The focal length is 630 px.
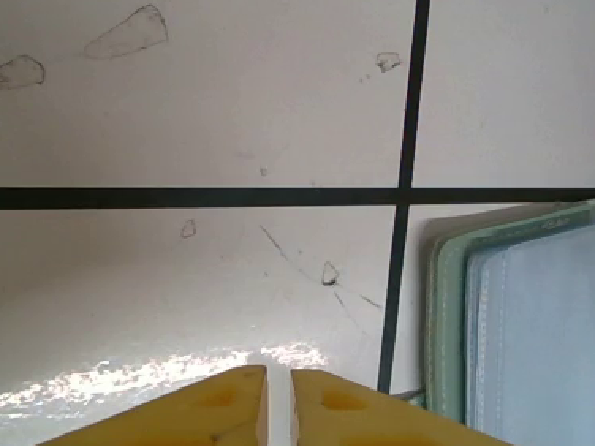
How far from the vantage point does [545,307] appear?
0.544ft

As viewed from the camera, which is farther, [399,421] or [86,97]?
[86,97]

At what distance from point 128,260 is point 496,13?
0.102 m

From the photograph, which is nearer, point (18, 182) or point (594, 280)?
point (18, 182)

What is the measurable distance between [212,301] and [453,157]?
0.220ft

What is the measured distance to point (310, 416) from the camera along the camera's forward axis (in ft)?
0.250

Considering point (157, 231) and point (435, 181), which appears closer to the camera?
point (157, 231)

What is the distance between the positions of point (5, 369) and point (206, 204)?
0.152 feet

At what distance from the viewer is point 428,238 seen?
0.152 meters

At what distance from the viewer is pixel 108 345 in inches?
4.66

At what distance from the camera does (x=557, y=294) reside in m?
0.167

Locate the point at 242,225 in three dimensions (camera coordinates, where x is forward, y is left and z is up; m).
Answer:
(0.127, 0.011, 0.000)

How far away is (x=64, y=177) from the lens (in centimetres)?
10.8

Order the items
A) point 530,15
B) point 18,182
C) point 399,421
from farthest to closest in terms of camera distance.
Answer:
point 530,15 > point 18,182 > point 399,421

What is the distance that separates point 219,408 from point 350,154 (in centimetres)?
7.2

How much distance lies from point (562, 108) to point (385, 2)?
0.208 feet

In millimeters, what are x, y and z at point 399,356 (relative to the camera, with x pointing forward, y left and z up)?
(155, -24, -32)

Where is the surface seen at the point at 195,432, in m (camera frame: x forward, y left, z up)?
(0.072, 0.012, -0.024)

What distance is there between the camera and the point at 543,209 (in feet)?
0.556

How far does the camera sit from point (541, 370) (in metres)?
0.170

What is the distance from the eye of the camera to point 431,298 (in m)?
0.155

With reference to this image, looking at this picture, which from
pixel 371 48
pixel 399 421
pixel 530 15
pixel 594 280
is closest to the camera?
pixel 399 421

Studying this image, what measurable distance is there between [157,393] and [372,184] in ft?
0.207
